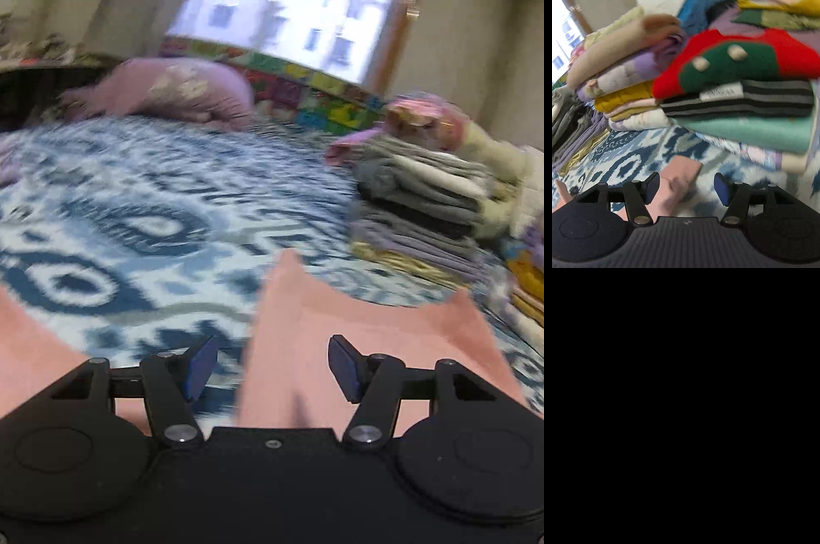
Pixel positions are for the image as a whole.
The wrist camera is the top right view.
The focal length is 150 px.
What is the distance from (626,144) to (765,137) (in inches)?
11.62

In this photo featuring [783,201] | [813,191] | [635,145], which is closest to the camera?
[783,201]

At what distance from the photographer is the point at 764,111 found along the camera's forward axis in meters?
0.126

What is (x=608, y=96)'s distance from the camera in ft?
0.913

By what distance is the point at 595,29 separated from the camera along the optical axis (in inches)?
46.02

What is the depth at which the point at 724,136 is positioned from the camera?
0.599 ft

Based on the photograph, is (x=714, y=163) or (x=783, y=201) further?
(x=714, y=163)

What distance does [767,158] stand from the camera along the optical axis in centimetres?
14.7

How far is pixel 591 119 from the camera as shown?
1.323 feet

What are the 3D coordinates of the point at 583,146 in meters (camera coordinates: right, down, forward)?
(-0.316, 0.036, 0.399)

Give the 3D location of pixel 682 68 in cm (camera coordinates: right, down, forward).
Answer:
(-0.4, -6.6, 14.5)

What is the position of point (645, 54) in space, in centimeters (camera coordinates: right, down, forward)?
(-5.7, -11.3, 19.2)

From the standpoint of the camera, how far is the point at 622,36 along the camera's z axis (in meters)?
0.168

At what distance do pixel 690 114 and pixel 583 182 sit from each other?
332mm

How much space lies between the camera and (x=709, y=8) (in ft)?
1.305

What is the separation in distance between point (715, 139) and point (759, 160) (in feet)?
0.220

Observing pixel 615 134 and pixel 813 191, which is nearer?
pixel 813 191

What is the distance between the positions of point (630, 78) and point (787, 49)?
21.7 centimetres

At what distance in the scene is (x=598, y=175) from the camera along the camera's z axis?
30.3cm

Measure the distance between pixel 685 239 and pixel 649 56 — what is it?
0.214 metres

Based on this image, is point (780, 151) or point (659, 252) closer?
point (659, 252)

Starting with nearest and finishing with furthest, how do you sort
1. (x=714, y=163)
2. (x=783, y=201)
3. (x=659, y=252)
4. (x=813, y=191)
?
(x=659, y=252)
(x=783, y=201)
(x=813, y=191)
(x=714, y=163)

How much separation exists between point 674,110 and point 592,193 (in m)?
0.139
